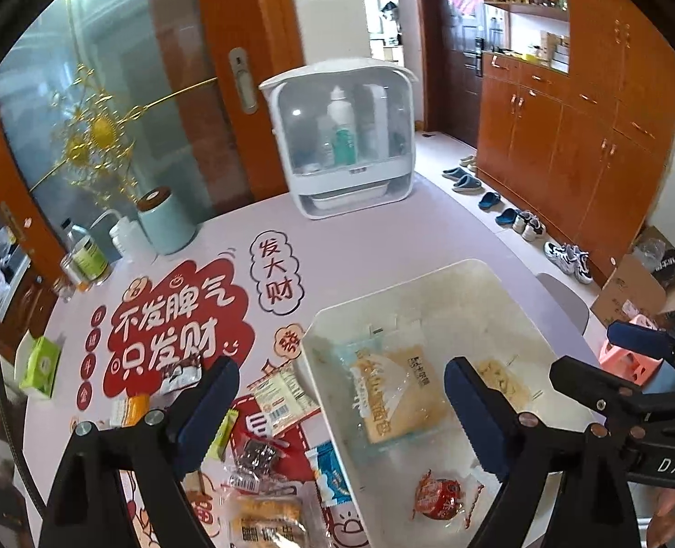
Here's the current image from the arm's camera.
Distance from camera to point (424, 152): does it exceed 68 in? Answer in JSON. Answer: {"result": true}
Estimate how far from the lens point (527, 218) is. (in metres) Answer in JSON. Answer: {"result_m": 1.479}
